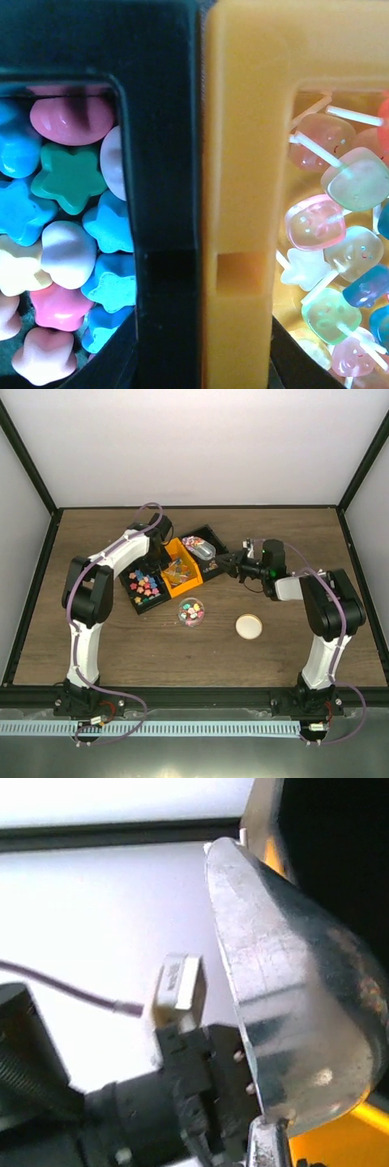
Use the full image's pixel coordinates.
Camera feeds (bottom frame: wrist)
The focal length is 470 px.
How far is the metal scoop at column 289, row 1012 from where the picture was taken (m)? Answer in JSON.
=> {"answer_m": 0.100}
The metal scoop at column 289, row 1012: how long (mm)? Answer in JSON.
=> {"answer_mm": 60}
